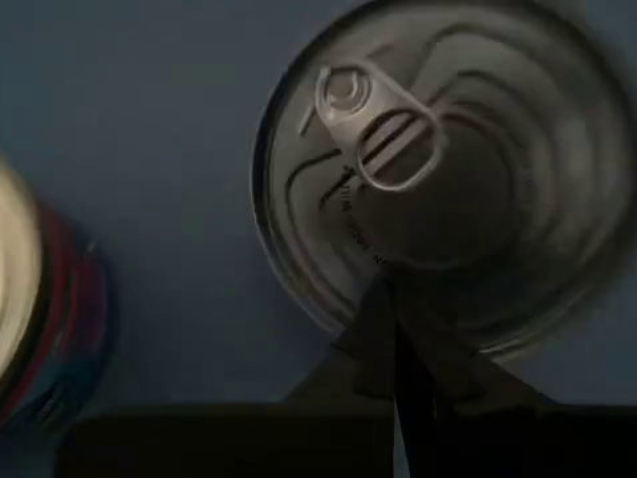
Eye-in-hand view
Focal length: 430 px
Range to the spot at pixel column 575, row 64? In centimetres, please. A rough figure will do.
That's 11 centimetres.
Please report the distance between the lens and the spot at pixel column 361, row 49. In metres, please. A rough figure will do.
The depth is 0.12 metres.
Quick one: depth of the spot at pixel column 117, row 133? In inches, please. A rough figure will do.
Roughly 6 inches from the viewpoint.
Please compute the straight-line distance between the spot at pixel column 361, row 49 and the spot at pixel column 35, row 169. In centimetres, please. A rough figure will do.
Estimated: 11 centimetres.
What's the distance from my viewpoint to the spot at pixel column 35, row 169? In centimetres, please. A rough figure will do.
Depth: 15 centimetres.
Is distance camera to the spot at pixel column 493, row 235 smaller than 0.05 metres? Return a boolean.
false
